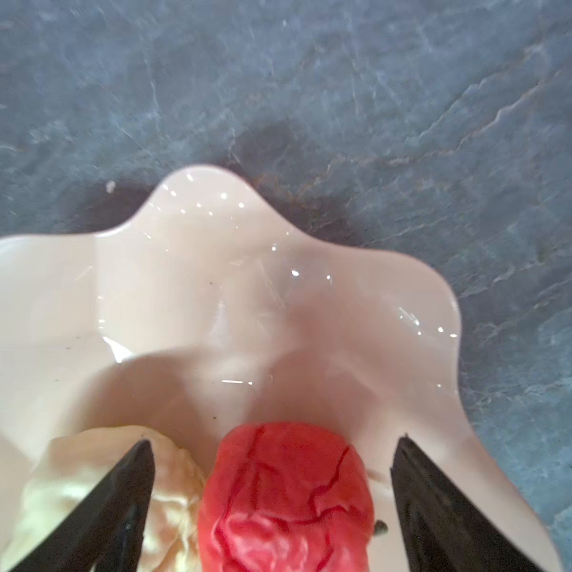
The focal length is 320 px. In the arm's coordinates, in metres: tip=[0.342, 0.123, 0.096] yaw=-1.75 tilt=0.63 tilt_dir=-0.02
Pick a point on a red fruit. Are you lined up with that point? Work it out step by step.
Red fruit: pixel (288, 495)
Spot straight below the gripper: (277, 422)
Offset right in the picture ≈ 0.006 m
Offset up in the picture ≈ -0.019 m
Picture right, in the arm's axes = (cos(yaw), sin(yaw)) = (cos(-1.75), sin(-1.75)) = (-0.178, -0.984)
Picture up, in the arm's axes = (-sin(yaw), cos(yaw)) = (0.984, -0.178)
Move = offset right × picture right + offset up × picture up = 0.006 × (-0.178, -0.984) + (-0.019) × (0.984, -0.178) = (-0.020, -0.003) m
Goal = tip + move = (0.342, 0.123) + (-0.020, -0.003) = (0.322, 0.120) m
Distance to move = √((-0.020)² + (-0.003)²) = 0.02022 m
Lined up (within 0.02 m)? 0.02022 ≥ 0.02, so no
